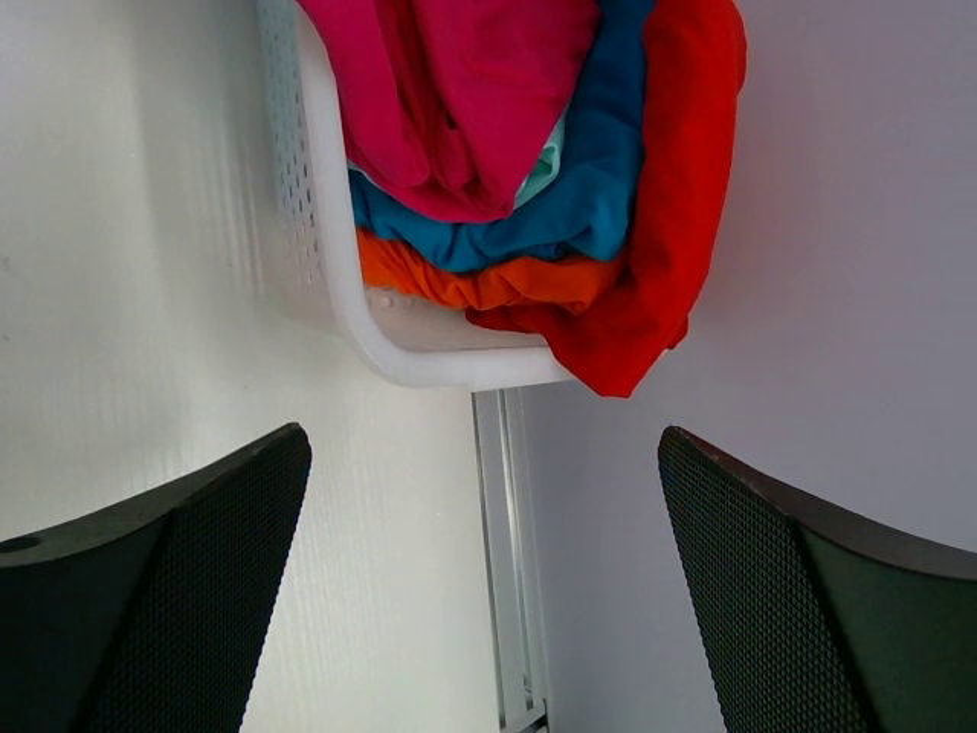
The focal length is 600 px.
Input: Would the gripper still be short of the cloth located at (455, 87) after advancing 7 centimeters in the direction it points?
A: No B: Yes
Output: B
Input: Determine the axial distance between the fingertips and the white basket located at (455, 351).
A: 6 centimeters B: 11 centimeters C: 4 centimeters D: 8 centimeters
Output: D
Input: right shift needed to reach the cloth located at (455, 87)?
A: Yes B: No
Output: B
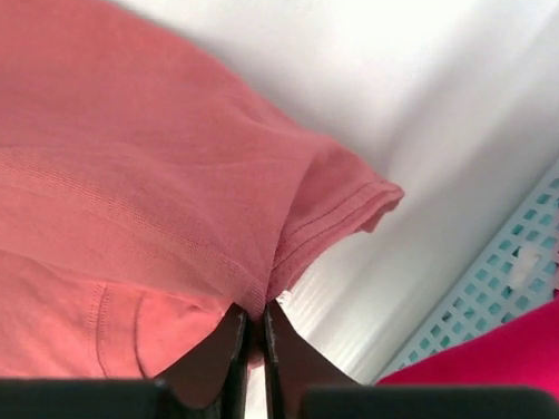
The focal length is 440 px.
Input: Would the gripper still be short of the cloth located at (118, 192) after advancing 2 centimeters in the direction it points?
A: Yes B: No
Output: A
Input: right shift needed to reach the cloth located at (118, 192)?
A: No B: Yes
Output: A
